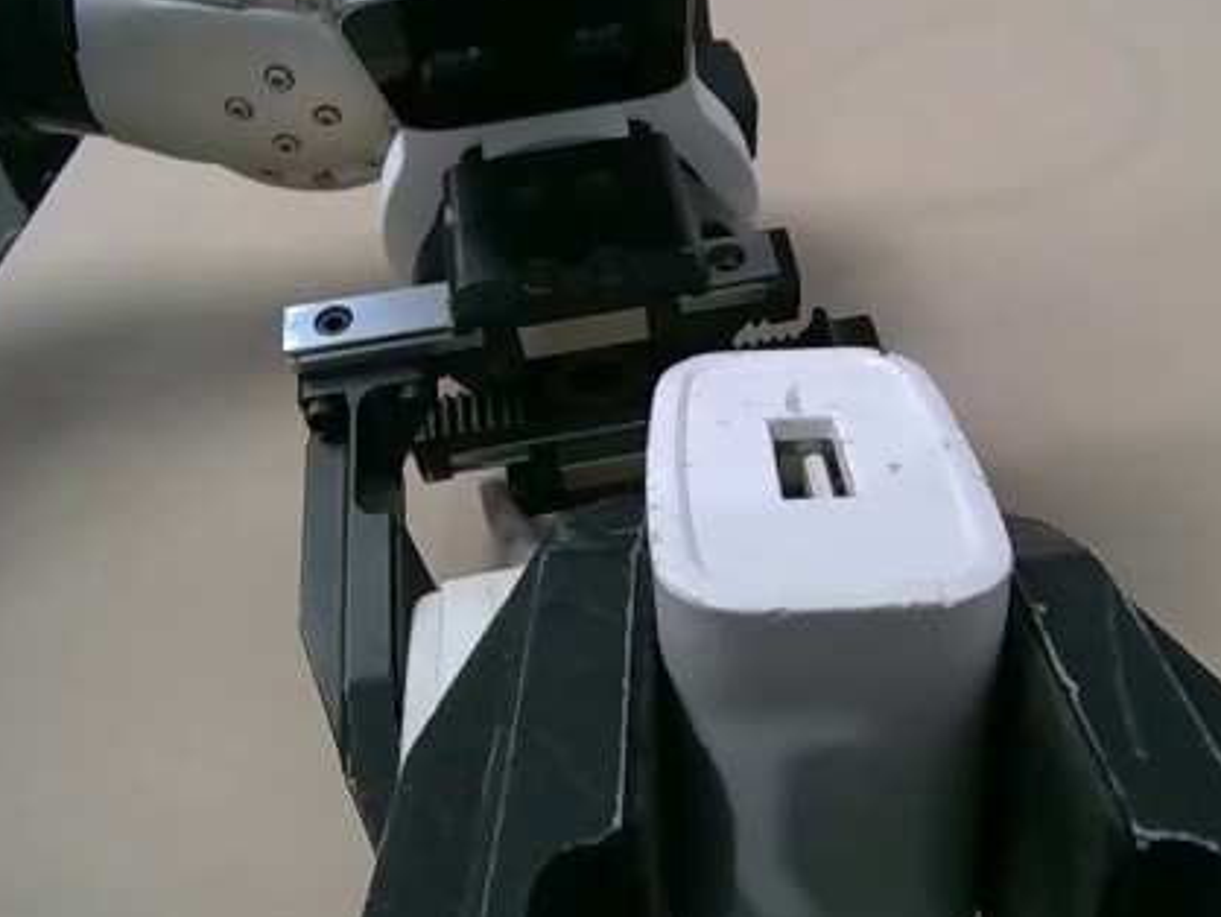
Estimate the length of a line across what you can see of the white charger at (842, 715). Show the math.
Actual span ≈ 1.8 cm
Opposite edges: (691, 721), (983, 710)
Span in pixels = √((983 − 691)² + (721 − 710)²) = 292 px
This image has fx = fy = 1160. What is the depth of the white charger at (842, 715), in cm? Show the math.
Depth = focal length × actual span / span in pixels = 1160 × 1.8 / 292 = 7.2 cm
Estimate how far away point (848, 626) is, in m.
0.065
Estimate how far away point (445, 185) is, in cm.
17.5
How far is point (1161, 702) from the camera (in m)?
0.066
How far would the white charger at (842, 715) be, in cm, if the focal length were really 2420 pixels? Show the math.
Depth = focal length × actual span / span in pixels = 2420 × 1.8 / 292 = 14.9 cm
